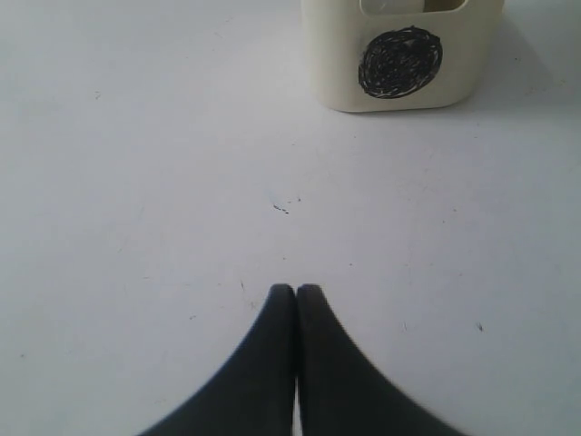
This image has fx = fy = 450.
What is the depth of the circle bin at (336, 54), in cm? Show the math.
Physical size ≈ 14.3 cm
Opposite edges: (309, 56), (486, 56)
Size in the image = 486 - 309 = 177 px
Distance = focal length × physical size / size in the image = 450 × 14.3 / 177 = 36.4 cm
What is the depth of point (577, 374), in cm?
22.3
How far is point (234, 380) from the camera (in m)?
0.074
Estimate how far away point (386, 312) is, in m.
0.255
